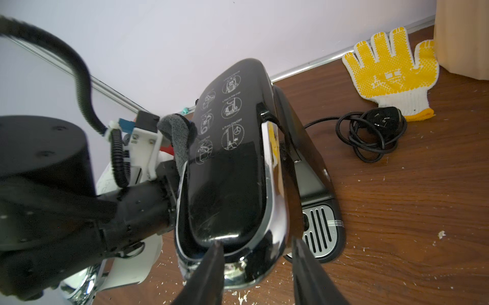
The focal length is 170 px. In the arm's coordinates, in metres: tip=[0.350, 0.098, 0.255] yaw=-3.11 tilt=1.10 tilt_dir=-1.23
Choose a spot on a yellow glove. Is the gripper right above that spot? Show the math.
Yellow glove: at (393, 79)
Spot straight below the gripper: (252, 250)
Gap right in the image ≈ 0.173 m
Gap up in the image ≈ 0.275 m
Image right, in the arm's axes = (cos(yaw), sin(yaw)) = (cos(-3.11), sin(-3.11)) = (-1.000, -0.032)
Image up, in the arm's axes = (-sin(yaw), cos(yaw)) = (0.032, -1.000)
Move = gap right × image right + gap up × image up = 0.173 × (-1.000, -0.032) + 0.275 × (0.032, -1.000) = (-0.164, -0.281) m
New position = tip + move = (0.350, 0.098) + (-0.164, -0.281) = (0.186, -0.183) m
Length of the move = √((-0.164)² + (-0.281)²) = 0.325 m
Lined up (within 0.02 m)? 0.325 ≥ 0.02, so no
